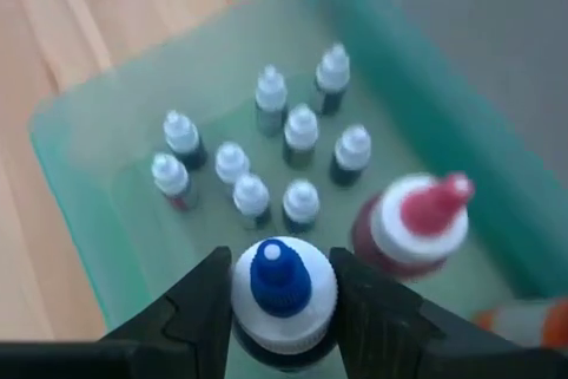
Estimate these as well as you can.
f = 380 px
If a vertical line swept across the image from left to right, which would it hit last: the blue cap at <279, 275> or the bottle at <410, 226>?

the bottle

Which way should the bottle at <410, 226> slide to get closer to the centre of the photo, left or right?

left

